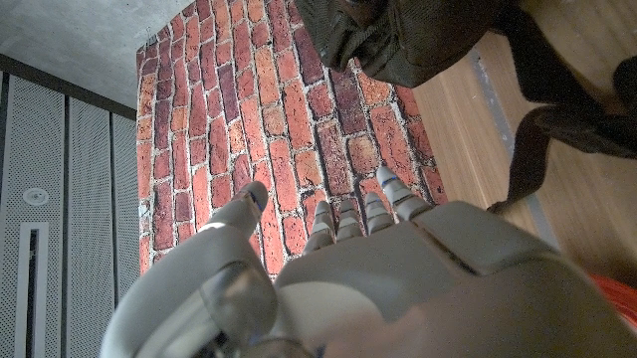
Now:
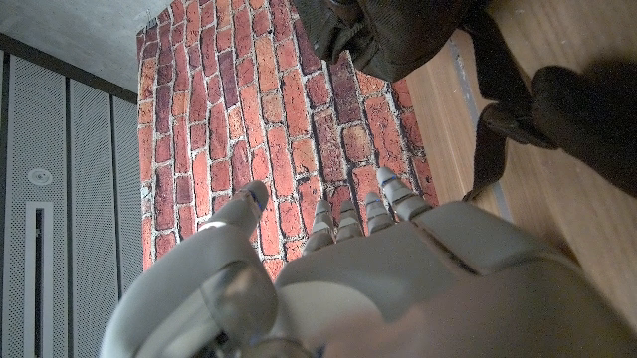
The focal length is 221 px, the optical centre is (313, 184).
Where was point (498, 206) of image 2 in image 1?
[534, 221]
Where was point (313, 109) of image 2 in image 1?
[316, 120]
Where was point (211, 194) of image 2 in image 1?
[212, 210]
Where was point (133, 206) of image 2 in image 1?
[131, 225]
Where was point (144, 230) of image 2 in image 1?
[142, 250]
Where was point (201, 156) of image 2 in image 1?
[201, 171]
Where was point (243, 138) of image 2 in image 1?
[244, 152]
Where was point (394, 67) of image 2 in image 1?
[418, 69]
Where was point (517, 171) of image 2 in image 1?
[562, 182]
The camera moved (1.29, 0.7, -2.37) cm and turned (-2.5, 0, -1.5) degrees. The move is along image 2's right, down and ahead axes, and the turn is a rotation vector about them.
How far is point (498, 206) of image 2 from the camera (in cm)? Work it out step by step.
Same point in image 1: (534, 221)
Lens distortion: small
With the camera's turn undone = (534, 221) rotated by (2.5, 0, 1.5) degrees = (532, 217)
Shift in x = 532 - 498 = 34 px
Pixels from centre = 532 - 313 = 219 px
Depth = (focal length × move right - pixels from centre × move ahead) / shift = (221 × 1.29 - 219 × (-2.37)) / 34 = (285.09 - (-519.03)) / 34 = 804.12 / 34 = 23.7 cm
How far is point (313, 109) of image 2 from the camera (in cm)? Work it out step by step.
Same point in image 1: (316, 120)
Lens distortion: small
With the camera's turn undone = (316, 120) rotated by (2.5, 0, 1.5) degrees = (318, 110)
Shift in x = 318 - 313 = 5 px, too small to triangulate
Depth by eye ≈ 58.9 cm
